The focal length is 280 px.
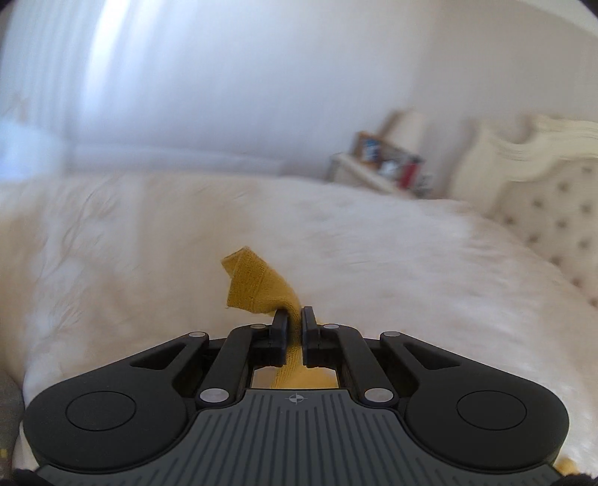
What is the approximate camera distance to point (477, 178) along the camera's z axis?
3.647ft

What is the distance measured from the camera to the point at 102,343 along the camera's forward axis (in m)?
0.189

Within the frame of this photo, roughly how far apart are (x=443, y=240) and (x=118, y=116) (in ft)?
3.583

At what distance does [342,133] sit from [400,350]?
1.387 meters

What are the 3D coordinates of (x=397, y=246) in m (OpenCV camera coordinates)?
(0.202, -0.006, 0.527)

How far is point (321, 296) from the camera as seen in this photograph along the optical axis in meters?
0.351

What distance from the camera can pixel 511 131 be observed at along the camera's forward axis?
954 mm

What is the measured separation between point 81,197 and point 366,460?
1.251 feet

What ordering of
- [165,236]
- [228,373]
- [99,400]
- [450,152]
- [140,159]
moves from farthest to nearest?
[450,152], [140,159], [165,236], [228,373], [99,400]

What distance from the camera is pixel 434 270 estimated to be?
526 millimetres

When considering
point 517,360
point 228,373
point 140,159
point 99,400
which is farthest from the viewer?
point 140,159

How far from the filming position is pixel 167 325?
0.236 m

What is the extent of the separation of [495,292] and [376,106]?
112.4 centimetres

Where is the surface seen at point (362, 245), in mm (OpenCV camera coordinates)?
(117, -8, 479)

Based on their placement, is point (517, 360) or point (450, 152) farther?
point (450, 152)

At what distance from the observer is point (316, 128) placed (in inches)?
47.58

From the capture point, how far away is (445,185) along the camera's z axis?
129.9 centimetres

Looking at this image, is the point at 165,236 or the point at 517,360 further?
the point at 517,360

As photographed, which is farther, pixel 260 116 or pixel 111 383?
pixel 260 116

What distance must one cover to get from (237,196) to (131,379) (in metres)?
0.380

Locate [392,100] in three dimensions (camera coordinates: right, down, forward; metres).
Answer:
(0.536, -0.827, 1.307)

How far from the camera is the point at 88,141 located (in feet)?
2.351

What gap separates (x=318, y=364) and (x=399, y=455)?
6.1 cm
